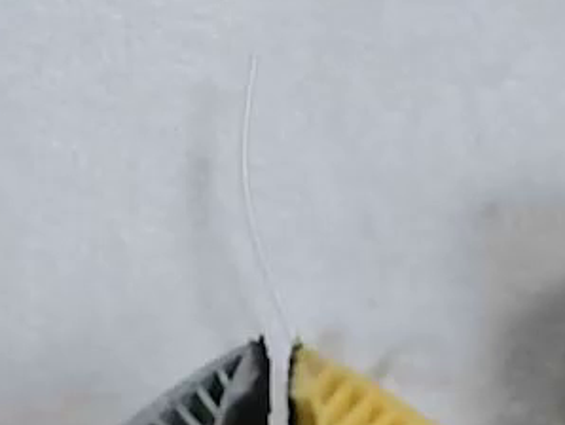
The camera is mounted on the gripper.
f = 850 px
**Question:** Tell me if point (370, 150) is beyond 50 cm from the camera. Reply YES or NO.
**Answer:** NO

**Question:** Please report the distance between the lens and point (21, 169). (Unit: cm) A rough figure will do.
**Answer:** 23 cm.

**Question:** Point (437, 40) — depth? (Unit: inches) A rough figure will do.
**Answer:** Close to 10 in.

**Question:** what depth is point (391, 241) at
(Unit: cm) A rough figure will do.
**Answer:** I'd say 21 cm.

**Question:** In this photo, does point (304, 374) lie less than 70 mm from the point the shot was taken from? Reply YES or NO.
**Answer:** NO

